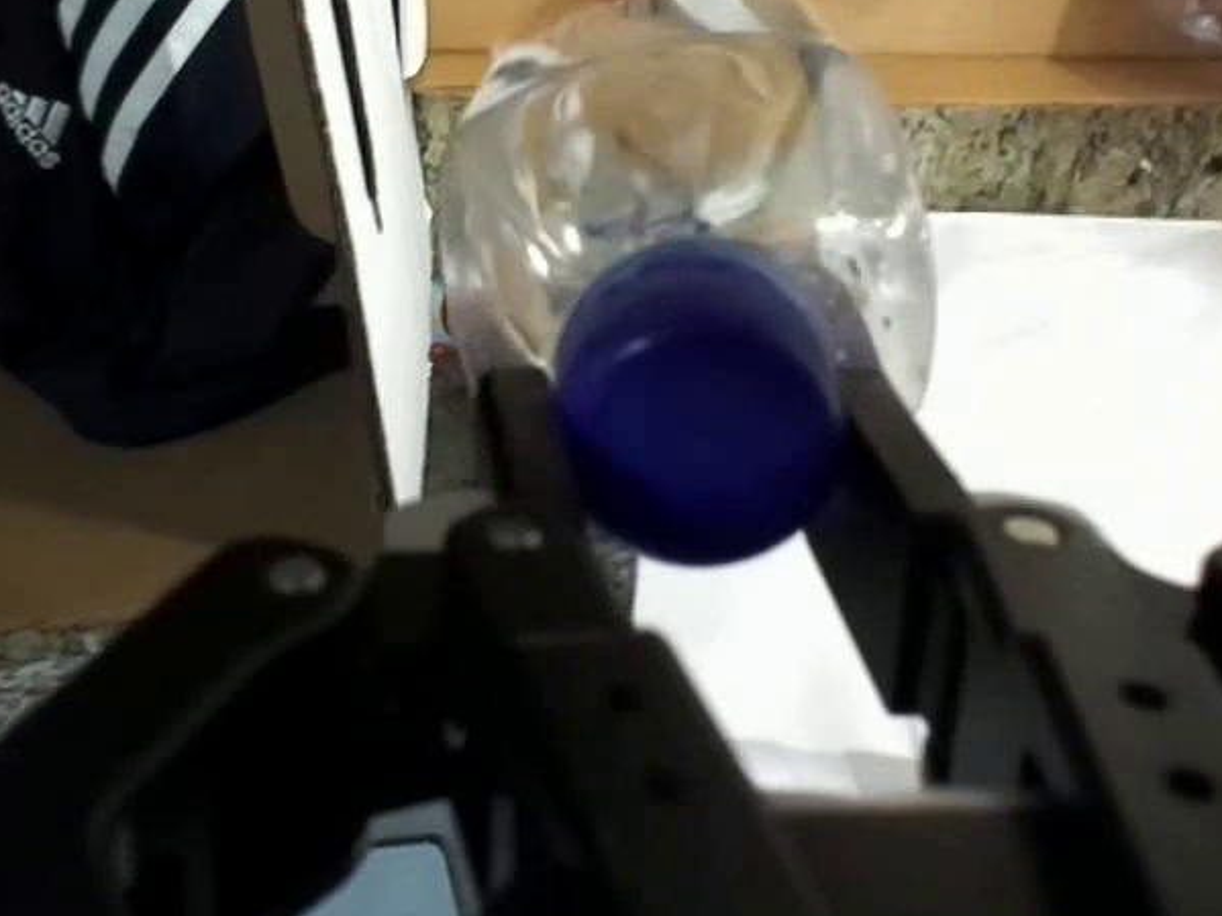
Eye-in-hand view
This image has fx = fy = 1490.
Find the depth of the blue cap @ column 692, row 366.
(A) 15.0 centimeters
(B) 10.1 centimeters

A

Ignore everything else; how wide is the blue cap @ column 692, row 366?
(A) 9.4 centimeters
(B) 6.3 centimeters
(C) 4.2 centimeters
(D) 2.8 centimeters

D

